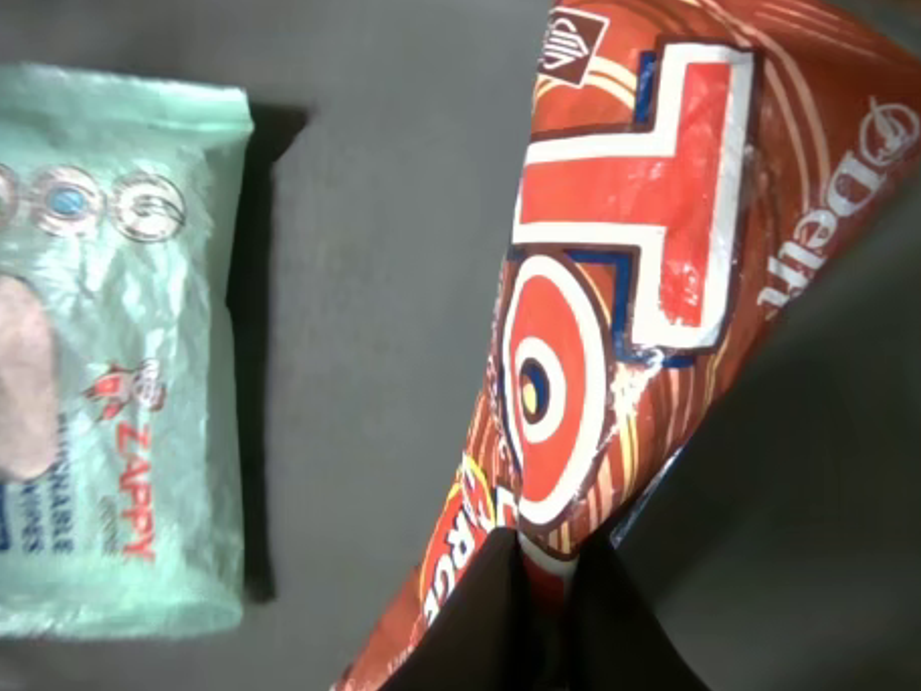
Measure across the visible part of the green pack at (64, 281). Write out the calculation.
Actual size ≈ 12.7 cm
Edges: (57, 635), (69, 71)
Size in pixels = √((69 - 57)² + (635 - 71)²) = 564 px
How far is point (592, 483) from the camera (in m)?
0.070
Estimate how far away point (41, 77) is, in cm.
13.7
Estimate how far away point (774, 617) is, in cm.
17.9
